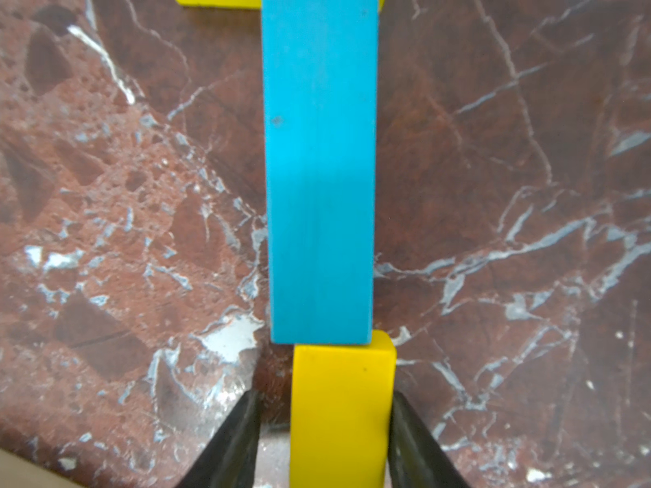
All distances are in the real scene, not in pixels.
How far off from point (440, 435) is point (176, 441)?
96mm

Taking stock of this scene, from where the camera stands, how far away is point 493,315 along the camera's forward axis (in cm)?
9.4

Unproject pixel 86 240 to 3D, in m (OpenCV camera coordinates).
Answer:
(-0.080, -0.001, 0.090)

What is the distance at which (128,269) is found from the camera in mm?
92

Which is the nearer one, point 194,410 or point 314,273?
point 314,273

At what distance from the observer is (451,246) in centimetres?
9.1

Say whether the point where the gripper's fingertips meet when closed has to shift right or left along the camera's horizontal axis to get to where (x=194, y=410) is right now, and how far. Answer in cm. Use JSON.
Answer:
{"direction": "left", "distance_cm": 4.6}

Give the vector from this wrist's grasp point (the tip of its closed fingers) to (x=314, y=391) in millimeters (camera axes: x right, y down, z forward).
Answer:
(-2, -10, -15)

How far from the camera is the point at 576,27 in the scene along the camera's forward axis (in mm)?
84

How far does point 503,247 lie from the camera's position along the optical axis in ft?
0.299

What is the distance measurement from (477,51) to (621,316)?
0.095 metres

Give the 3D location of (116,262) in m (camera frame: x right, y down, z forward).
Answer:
(-0.070, 0.006, 0.091)

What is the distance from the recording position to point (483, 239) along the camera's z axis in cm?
9.1

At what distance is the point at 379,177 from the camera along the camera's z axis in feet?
0.289

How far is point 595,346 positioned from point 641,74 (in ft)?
0.268

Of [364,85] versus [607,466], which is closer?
[364,85]

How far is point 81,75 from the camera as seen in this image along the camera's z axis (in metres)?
0.084

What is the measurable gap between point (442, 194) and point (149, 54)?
10.0cm

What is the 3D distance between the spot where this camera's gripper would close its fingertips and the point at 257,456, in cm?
3.3

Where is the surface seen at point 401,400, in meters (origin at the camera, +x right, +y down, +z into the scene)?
(0.024, 0.045, 0.086)

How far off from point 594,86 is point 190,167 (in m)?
0.128

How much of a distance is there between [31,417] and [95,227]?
0.072 meters

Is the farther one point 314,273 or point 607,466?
point 607,466

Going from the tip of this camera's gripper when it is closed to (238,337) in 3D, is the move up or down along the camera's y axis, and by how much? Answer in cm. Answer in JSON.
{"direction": "up", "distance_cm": 2.1}

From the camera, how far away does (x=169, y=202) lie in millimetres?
89
